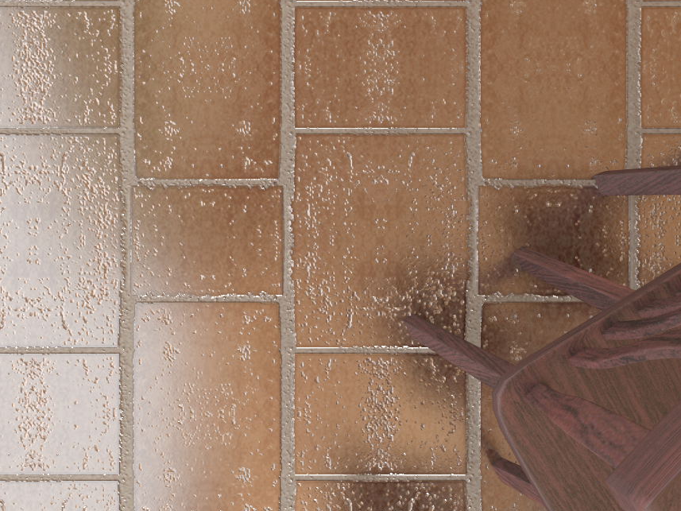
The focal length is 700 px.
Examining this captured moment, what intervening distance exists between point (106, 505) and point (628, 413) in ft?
4.17

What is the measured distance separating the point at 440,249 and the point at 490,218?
139 millimetres

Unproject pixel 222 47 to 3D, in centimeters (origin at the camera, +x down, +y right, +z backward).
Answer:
(-49, -28, -167)

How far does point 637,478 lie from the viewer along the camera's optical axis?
373 mm

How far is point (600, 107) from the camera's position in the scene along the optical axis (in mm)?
1695

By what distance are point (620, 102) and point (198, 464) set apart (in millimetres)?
1313

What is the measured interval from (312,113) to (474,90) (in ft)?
1.27

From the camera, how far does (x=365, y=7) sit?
1682 mm

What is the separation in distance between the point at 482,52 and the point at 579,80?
0.78 feet

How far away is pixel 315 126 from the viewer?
167cm

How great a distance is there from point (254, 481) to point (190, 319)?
16.2 inches

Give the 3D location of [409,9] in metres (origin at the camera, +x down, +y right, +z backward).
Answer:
(-0.58, 0.16, -1.68)

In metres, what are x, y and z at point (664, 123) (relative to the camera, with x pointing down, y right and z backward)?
(-0.31, 0.77, -1.70)

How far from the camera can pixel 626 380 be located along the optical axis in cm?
82

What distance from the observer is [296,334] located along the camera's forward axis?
166cm

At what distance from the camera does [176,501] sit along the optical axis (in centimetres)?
164

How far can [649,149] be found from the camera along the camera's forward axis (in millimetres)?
1697

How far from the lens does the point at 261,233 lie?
1662mm
